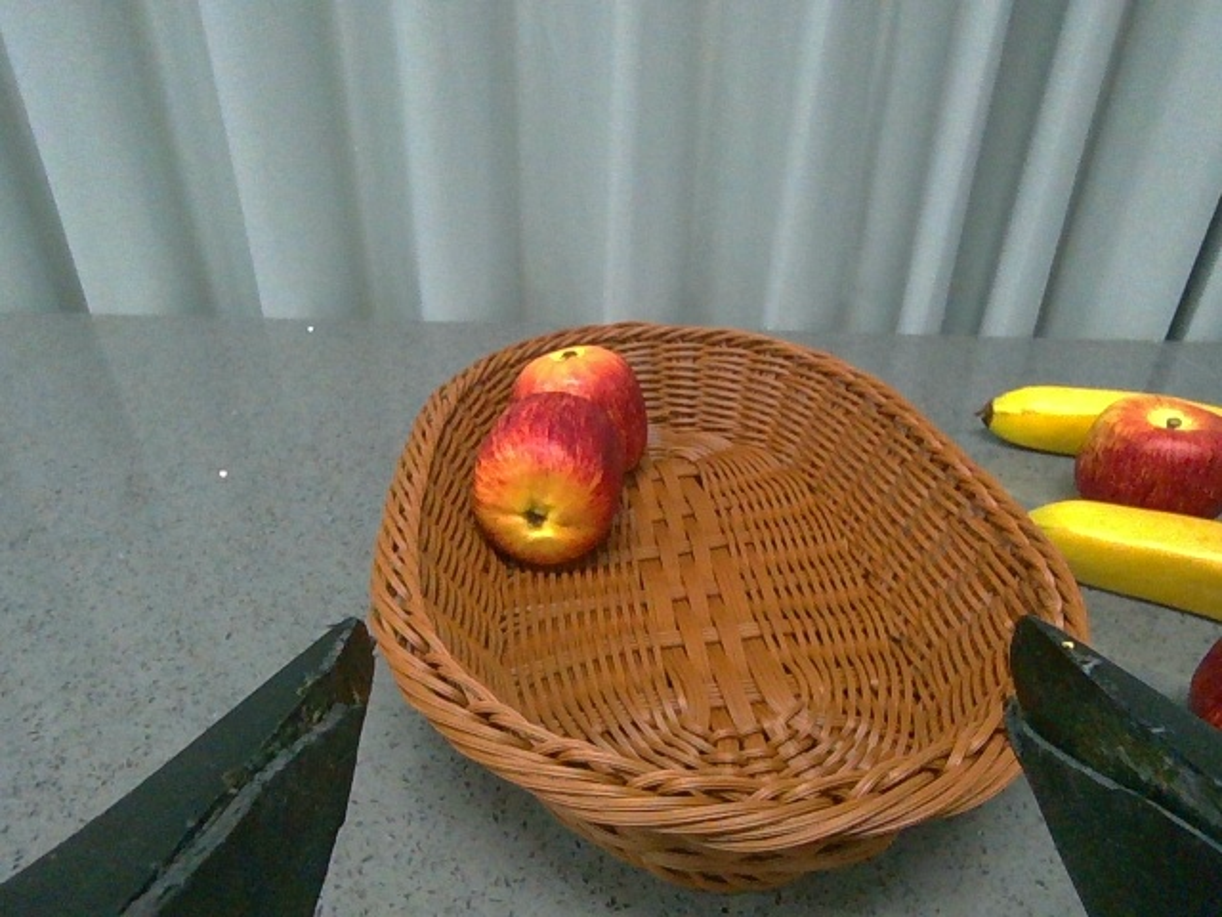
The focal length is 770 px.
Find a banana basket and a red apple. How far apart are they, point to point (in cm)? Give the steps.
Banana basket: at (760, 686), depth: about 28.5 cm
Red apple: at (548, 459), depth: about 31.1 cm
Offset in the image plane: about 11.8 cm
Depth offset = 31.1 - 28.5 = 2.6 cm
Distance = sqrt(offset in the image plane^2 + depth offset^2) = sqrt(11.8^2 + 2.6^2) = 12.1 cm
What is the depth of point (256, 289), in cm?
67.7
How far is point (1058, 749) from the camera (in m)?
0.088
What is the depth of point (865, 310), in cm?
69.0
